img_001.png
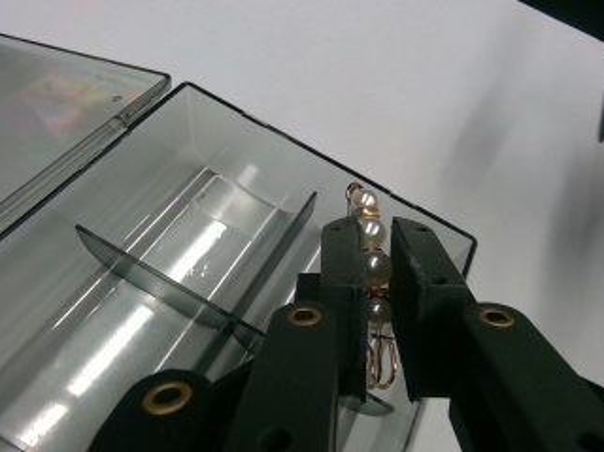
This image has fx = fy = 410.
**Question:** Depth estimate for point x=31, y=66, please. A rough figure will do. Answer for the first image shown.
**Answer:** 8 inches.

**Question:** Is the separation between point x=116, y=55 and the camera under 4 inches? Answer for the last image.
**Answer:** No.

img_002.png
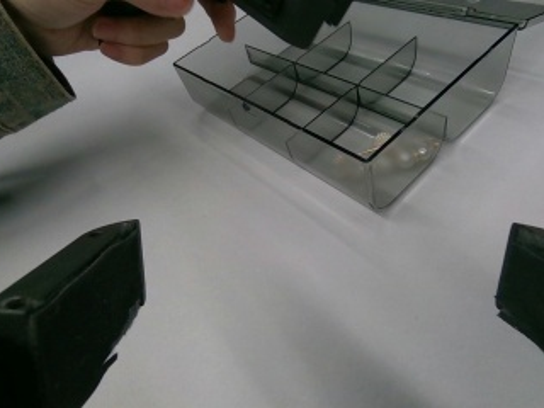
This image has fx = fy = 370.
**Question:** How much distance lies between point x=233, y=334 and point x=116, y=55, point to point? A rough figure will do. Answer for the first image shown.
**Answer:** 6 inches.

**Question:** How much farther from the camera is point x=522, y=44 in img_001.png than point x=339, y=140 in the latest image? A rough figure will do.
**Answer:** 2 inches.

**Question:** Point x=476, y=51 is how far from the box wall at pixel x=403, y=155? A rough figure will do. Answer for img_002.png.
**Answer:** 4 inches.

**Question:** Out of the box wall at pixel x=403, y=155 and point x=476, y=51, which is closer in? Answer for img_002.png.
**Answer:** The box wall at pixel x=403, y=155.

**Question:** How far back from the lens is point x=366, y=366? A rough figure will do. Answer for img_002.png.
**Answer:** 6 inches.

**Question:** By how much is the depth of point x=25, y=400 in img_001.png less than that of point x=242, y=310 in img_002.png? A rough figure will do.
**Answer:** 2 inches.

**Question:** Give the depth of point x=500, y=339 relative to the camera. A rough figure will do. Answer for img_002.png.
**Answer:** 6 inches.

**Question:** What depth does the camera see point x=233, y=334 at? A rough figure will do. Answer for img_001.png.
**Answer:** 6 inches.

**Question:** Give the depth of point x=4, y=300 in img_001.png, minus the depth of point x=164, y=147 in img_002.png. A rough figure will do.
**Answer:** -6 inches.

